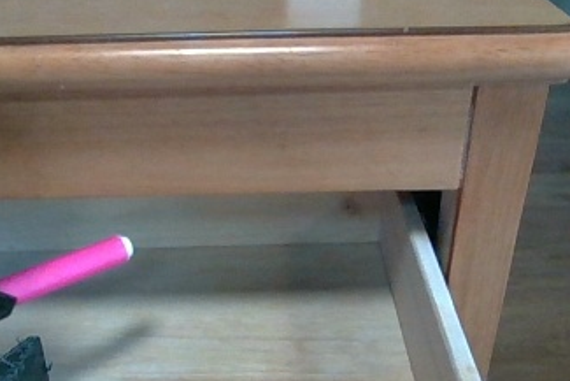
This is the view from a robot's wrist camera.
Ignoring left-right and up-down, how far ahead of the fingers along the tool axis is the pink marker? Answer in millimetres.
204 millimeters

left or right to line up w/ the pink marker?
left

